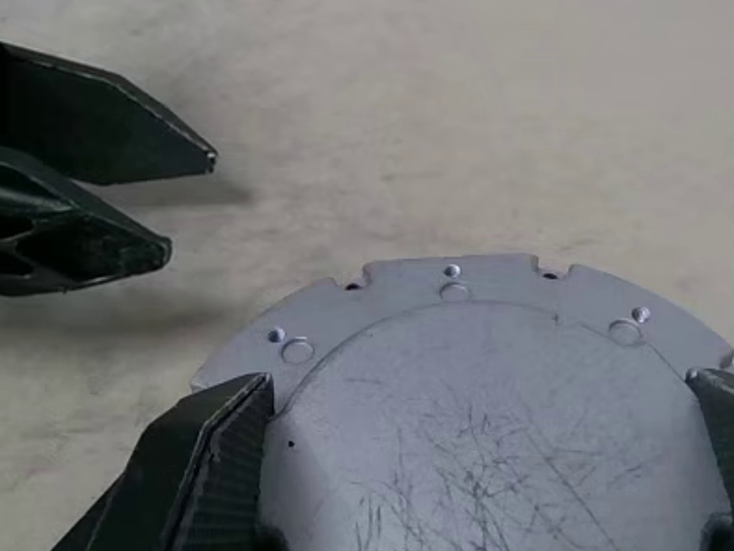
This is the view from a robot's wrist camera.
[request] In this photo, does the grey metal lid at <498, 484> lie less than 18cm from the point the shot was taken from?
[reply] yes
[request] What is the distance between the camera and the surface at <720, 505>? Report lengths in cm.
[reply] 8.7cm
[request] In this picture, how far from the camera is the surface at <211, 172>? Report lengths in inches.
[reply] 7.0in
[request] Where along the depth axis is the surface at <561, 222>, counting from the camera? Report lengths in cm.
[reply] 16.6cm
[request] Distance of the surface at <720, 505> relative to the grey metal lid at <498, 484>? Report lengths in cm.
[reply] 2.7cm
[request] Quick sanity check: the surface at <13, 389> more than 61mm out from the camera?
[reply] yes
